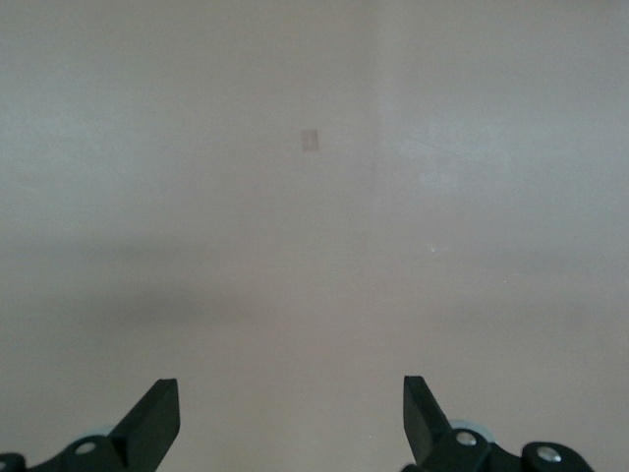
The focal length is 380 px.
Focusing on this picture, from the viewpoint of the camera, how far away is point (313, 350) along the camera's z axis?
586 mm

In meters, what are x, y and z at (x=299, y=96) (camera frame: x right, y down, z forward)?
(-0.026, -0.200, 0.531)

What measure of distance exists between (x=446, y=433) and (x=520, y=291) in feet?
1.838

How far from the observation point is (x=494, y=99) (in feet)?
1.805

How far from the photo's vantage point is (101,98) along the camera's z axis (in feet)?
1.687

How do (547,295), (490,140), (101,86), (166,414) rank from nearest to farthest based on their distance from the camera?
1. (166,414)
2. (101,86)
3. (490,140)
4. (547,295)

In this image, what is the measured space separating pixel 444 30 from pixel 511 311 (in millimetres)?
431

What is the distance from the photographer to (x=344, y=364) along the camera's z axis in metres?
0.593

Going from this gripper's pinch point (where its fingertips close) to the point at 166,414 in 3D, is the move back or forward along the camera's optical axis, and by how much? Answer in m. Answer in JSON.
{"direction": "back", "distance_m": 0.025}

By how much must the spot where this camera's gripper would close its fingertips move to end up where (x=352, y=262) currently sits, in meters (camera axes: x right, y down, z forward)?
(0.062, -0.030, 0.406)

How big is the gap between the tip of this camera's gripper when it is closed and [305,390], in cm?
46.4

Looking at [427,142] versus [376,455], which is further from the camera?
[376,455]

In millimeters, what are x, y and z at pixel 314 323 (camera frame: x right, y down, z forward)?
(-5, 126, 580)

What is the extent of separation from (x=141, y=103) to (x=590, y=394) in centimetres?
83.3

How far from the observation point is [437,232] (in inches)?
22.54

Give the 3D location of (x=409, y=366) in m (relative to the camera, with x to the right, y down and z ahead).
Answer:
(0.145, 0.199, 0.600)

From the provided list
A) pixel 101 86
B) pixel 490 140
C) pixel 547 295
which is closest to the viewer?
pixel 101 86

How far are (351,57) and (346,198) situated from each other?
0.641 ft

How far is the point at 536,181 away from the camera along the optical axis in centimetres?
57.1

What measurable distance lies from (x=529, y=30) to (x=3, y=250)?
2.656ft

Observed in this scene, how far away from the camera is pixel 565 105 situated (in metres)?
0.558

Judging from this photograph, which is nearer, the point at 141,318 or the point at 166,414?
the point at 166,414

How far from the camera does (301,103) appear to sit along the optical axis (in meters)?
0.533

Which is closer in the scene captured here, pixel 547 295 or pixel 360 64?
pixel 360 64

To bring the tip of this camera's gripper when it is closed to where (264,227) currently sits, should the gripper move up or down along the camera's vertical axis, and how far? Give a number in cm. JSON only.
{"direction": "up", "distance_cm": 8.1}

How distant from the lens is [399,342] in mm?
594

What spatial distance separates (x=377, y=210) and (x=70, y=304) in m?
0.470
